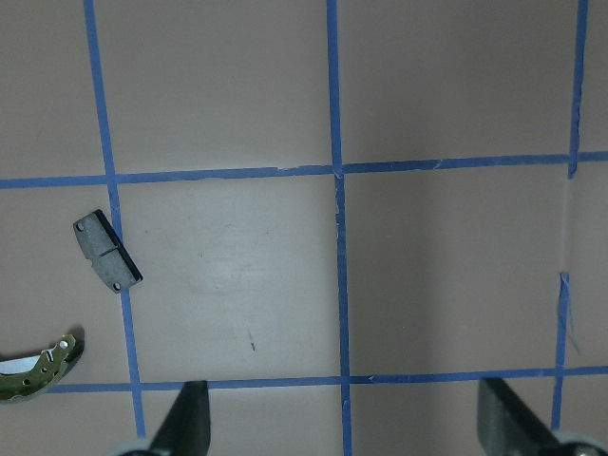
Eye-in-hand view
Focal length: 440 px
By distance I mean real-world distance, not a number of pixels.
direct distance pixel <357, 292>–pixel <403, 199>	11.1 cm
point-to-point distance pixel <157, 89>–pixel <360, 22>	21.3 cm
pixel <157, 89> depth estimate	44.6 cm
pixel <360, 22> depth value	43.1 cm
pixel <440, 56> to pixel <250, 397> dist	41.9 cm
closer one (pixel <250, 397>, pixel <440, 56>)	Pixel <440, 56>
